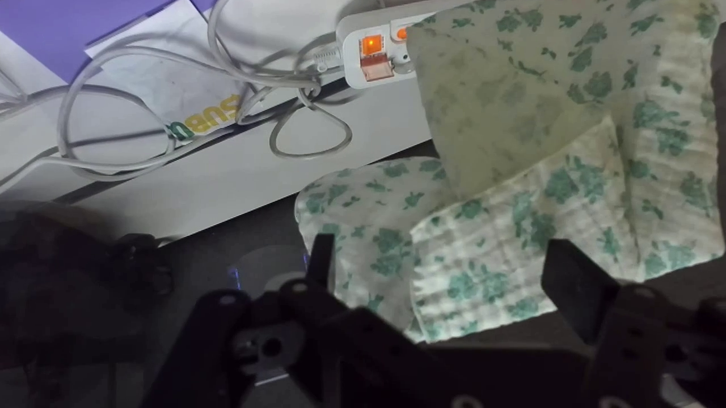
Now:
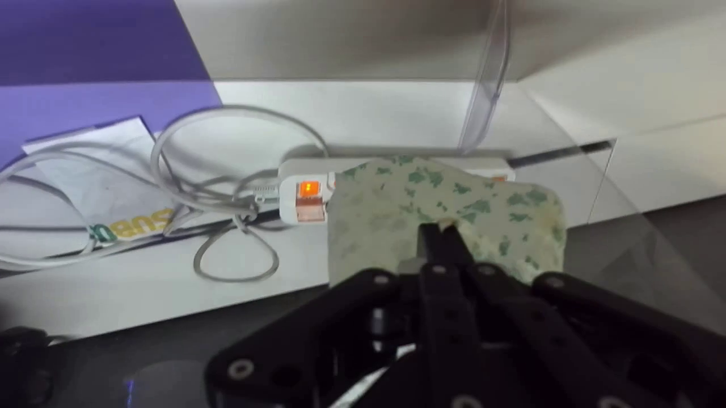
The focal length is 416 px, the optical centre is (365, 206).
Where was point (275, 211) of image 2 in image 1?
[339, 80]
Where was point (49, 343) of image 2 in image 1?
[158, 245]
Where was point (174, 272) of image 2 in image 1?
[253, 158]
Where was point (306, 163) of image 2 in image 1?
[363, 17]
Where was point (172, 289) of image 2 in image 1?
[253, 179]
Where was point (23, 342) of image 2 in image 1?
[137, 246]
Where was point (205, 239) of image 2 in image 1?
[275, 123]
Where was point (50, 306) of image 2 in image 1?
[150, 211]
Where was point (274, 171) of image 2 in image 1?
[332, 34]
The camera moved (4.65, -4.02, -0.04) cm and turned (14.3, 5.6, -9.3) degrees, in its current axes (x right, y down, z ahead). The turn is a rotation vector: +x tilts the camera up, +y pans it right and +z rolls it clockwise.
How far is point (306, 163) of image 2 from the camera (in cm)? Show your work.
In image 1: (363, 17)
Lens distortion: small
Corrected for the turn = (363, 17) rotated by (-14.3, -5.6, 9.3) degrees = (344, 130)
Parallax in x = 344 − 306 = 38 px
Pixels from centre = 344 − 365 = -21 px
Depth = (focal length × move right − pixels from centre × move ahead) / parallax = (416 × 4.65 − (-21) × (-0.04)) / 38 = (1934.4 − 0.84) / 38 = 1933.56 / 38 = 50.9 cm
